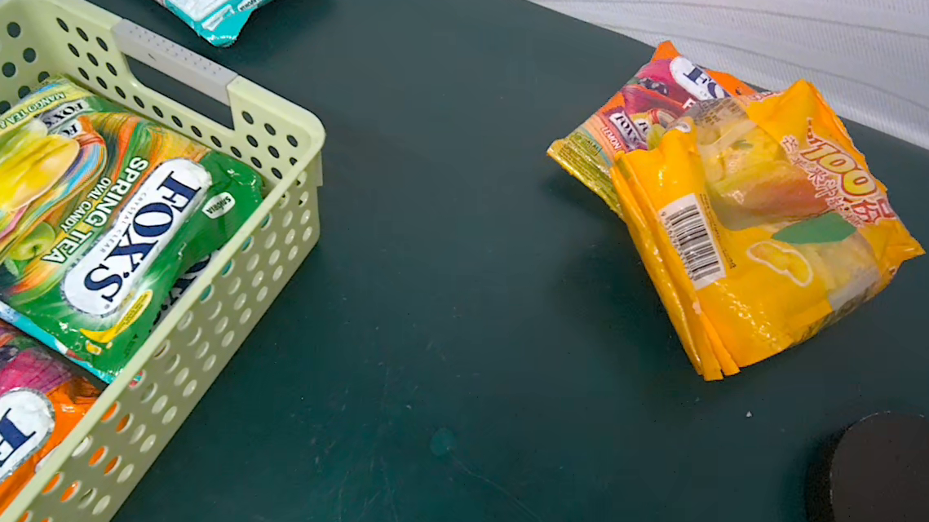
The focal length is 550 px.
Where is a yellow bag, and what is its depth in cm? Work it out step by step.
Location: (771, 239)
Opposite edges: (688, 112), (821, 328)
Apparent span = √((821 − 688)² + (328 − 112)²) = 254 px
Real span ≈ 14.1 cm
Distance from the camera = focal length × real span / apparent span = 550 × 14.1 / 254 = 30.5 cm
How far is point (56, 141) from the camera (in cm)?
31.5
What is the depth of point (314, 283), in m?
0.35
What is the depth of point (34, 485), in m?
0.19
